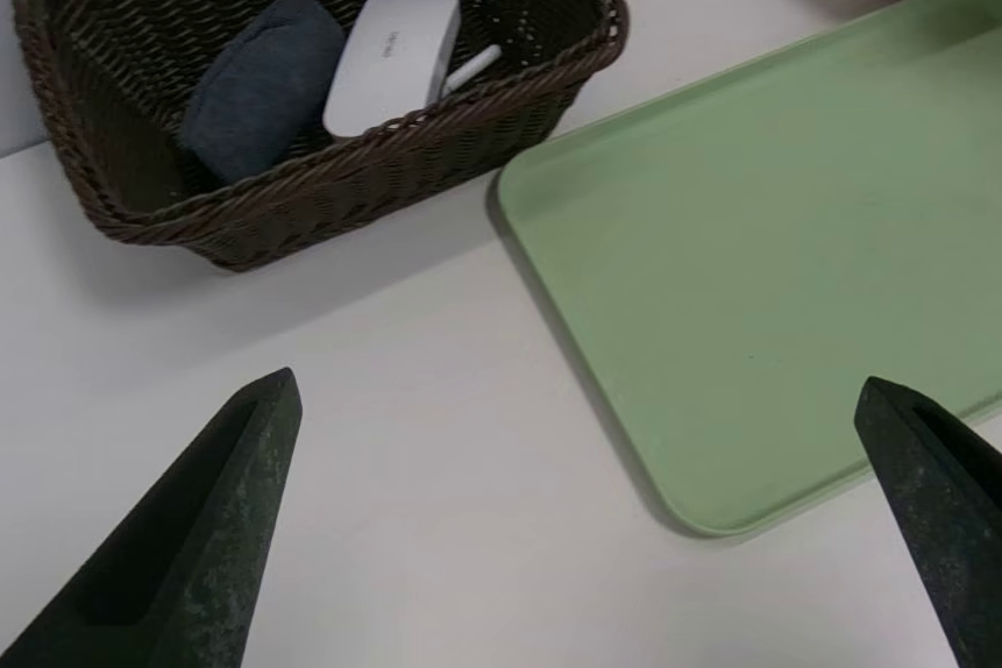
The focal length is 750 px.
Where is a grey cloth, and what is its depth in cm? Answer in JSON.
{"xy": [257, 99], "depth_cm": 43.3}
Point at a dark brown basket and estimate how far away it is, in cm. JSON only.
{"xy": [118, 50], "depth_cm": 44.5}
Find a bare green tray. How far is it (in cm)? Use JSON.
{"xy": [894, 210], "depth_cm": 45.6}
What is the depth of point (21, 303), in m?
0.46
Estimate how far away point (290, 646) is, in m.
0.38
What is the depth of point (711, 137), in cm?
48.2
